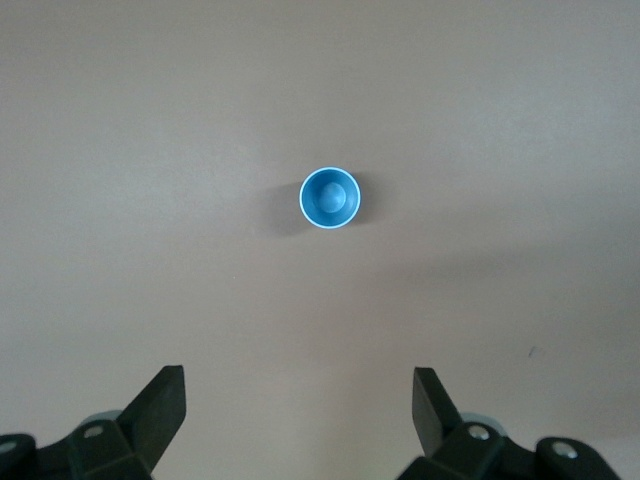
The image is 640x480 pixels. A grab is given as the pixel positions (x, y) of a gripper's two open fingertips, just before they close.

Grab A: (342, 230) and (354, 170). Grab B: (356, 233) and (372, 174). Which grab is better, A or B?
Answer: A

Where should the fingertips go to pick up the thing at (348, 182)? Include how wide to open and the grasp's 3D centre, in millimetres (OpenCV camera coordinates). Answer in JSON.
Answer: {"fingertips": [[294, 199], [350, 227]], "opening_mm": 87, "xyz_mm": [-1, -43, 544]}

